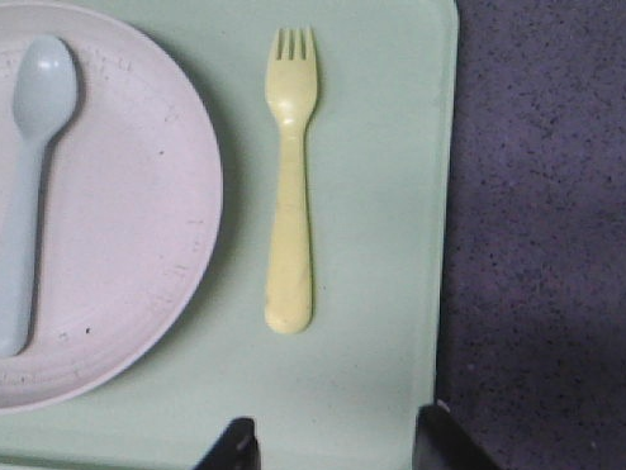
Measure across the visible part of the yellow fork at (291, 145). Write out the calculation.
Actual span ≈ 15.7 cm
Endpoints: (291, 31), (291, 332)
Span in the image = 332 - 31 = 301 px
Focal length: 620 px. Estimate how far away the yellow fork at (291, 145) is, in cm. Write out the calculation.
Depth = focal length · actual span / span in the image = 620 · 15.7 / 301 = 32.3 cm
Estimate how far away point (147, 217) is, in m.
0.31
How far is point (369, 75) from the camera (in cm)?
31.9
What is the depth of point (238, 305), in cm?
30.0
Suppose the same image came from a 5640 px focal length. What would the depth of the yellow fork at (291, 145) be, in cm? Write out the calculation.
Depth = focal length · actual span / span in the image = 5640 · 15.7 / 301 = 294.2 cm
